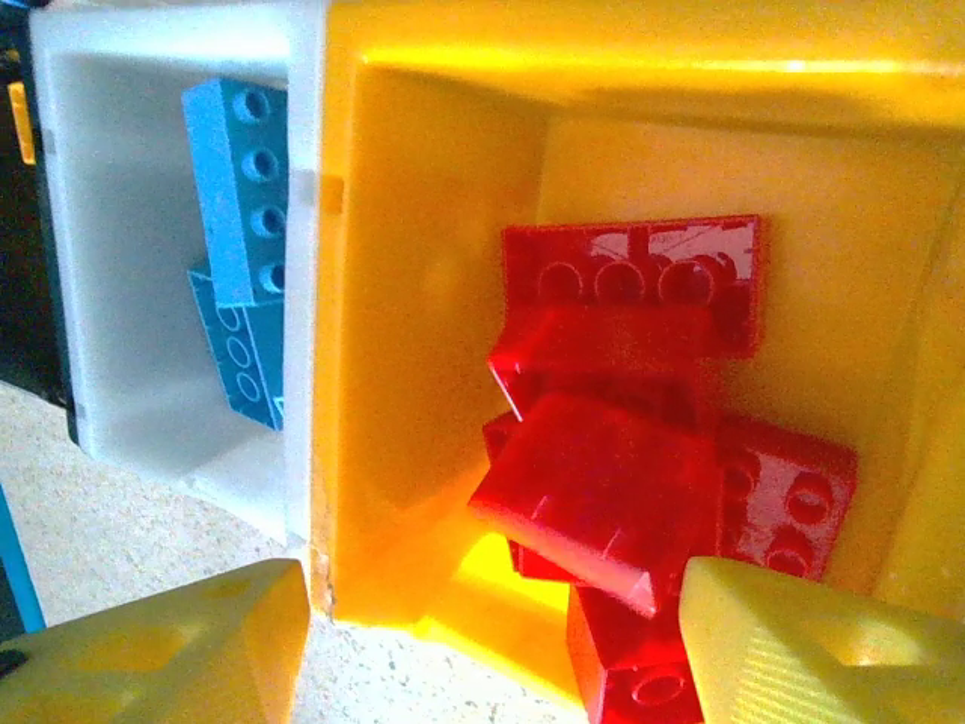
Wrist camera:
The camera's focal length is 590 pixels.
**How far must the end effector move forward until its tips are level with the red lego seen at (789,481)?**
1.7 inches

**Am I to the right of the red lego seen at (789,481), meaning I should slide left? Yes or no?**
no

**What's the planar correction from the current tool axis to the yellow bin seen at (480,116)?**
0.1 inches to the left / 2.5 inches up

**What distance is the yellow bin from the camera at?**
5.3 inches

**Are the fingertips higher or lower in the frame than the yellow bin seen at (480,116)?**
lower

